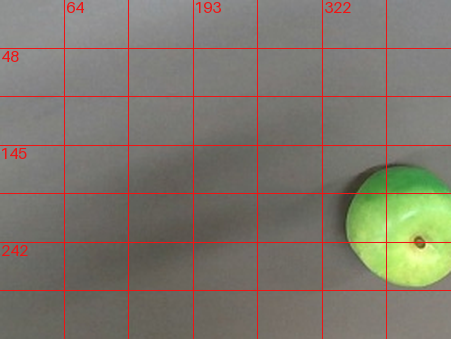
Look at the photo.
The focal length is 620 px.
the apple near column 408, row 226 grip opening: 8.2 centimetres
